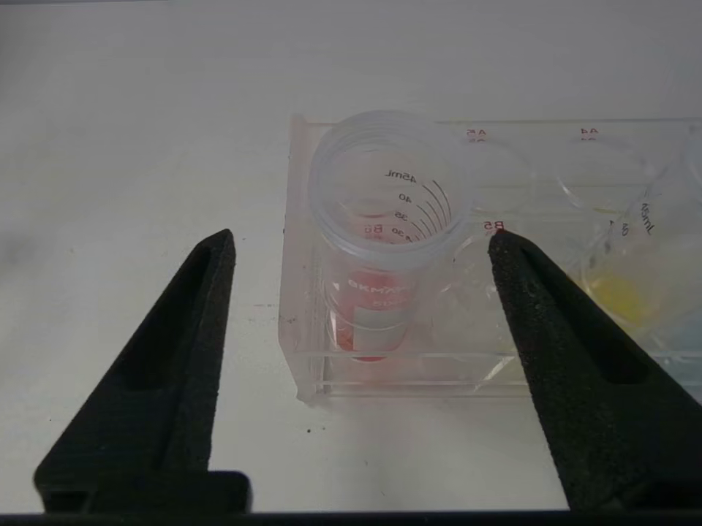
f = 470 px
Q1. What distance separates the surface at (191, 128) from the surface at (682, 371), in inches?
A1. 10.3

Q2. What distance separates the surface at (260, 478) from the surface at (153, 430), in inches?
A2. 4.9

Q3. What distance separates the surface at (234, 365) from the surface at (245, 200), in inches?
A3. 3.3

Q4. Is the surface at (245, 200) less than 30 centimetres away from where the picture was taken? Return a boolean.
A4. true

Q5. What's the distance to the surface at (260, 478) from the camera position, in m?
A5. 0.180

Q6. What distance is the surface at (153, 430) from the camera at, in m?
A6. 0.069

